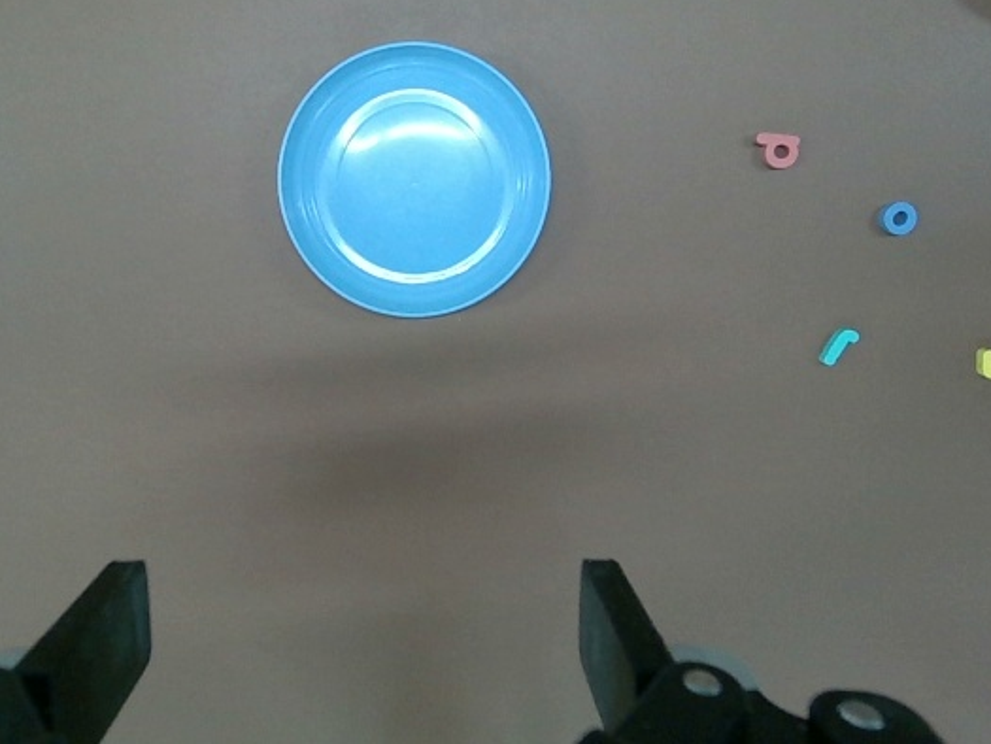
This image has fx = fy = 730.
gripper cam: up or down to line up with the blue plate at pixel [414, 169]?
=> Up.
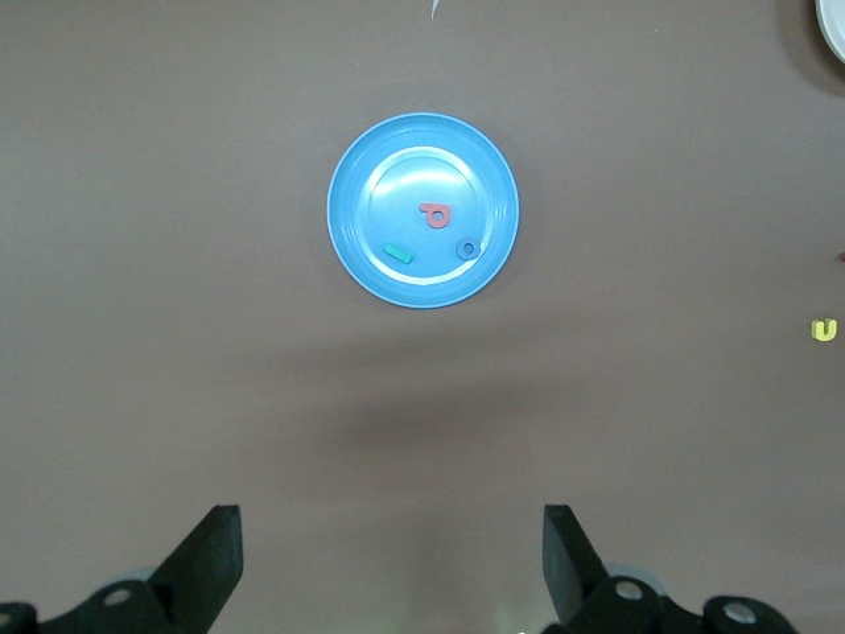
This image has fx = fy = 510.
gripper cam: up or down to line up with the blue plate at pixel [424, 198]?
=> Up.
